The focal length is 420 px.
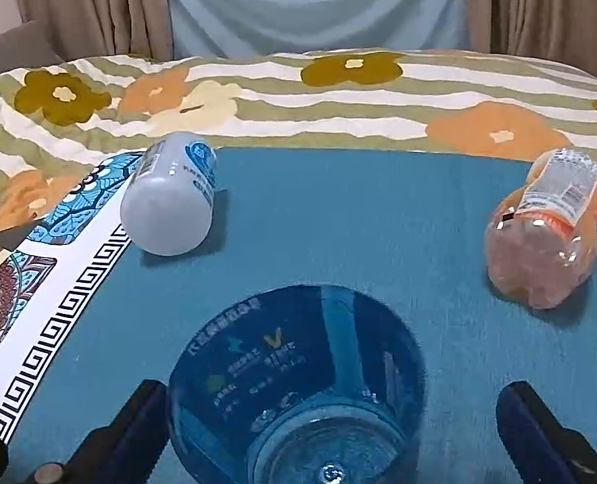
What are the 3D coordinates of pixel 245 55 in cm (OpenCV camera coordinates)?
(-21.6, -73.5, 151.0)

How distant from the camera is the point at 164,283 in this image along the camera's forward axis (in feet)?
0.833

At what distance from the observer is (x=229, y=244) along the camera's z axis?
273 mm

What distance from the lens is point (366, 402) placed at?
13.4 cm

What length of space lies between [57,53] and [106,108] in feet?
2.102

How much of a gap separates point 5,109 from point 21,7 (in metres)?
0.719

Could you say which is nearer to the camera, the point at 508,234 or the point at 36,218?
the point at 508,234

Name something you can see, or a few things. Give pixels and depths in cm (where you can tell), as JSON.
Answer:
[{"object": "clear blue plastic cup", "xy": [303, 419]}, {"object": "floral-quilted bed", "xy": [330, 94], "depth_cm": 90.3}, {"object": "white bottle", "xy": [172, 202], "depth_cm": 24.3}, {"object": "orange bottle", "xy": [551, 233], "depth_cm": 16.0}]

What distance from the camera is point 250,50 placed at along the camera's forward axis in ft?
4.915

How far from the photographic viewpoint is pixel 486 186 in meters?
0.284

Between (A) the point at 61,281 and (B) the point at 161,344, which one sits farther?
(A) the point at 61,281

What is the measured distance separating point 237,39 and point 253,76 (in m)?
0.572

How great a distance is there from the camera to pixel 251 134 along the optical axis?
82.7cm

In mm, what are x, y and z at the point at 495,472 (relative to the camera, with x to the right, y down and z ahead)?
(78, 92, 135)

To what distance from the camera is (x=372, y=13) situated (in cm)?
133.0

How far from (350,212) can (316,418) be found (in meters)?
0.167

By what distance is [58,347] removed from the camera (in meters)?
0.225

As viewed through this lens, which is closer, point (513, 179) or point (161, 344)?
point (161, 344)
